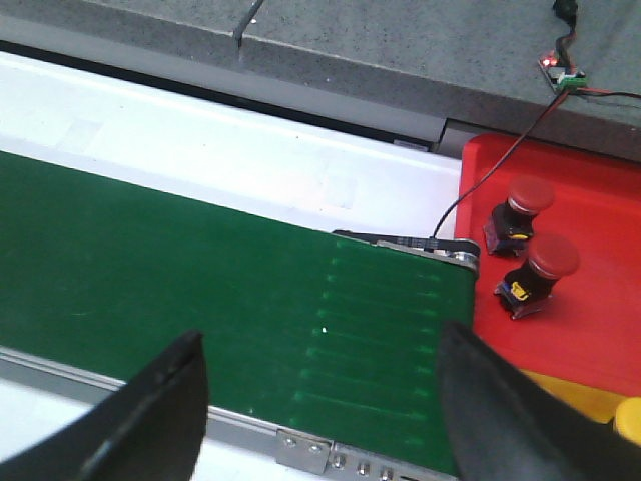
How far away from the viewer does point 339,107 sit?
1.762 ft

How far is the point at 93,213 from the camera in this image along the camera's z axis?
1.221ft

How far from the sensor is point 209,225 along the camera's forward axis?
37.2cm

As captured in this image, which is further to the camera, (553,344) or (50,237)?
(553,344)

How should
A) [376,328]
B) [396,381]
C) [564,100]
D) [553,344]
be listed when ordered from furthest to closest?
[564,100]
[553,344]
[376,328]
[396,381]

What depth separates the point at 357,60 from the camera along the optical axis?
0.476 metres

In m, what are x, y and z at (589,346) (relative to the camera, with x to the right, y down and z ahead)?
(0.226, 0.097, 0.414)

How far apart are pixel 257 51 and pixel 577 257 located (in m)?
0.344

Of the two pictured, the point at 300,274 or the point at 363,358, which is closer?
the point at 363,358

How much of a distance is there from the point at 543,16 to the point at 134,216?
0.481 meters

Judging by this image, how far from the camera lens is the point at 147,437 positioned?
0.077 meters

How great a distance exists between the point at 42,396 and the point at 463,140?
0.448m

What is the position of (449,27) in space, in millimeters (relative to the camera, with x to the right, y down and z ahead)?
(139, -212, 522)

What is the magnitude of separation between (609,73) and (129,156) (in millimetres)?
488

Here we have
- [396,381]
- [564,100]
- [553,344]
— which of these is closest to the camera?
[396,381]

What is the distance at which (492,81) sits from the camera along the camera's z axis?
0.472 meters

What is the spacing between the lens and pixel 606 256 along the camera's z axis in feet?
1.560

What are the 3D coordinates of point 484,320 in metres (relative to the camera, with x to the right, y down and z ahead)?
(0.142, 0.077, 0.421)

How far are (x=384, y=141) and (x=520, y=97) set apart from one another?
0.151 metres

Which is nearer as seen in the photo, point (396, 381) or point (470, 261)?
point (396, 381)

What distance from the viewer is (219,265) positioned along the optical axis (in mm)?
353

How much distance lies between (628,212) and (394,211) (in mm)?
244

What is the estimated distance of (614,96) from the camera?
47.0 centimetres
